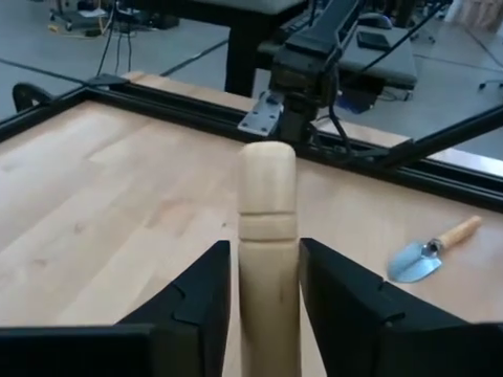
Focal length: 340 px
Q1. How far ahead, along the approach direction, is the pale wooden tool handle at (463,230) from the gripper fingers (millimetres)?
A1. 265

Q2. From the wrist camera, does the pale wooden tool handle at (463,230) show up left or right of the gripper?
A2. right

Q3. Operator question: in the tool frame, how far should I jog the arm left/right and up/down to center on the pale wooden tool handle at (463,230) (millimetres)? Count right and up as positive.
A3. (268, -126)

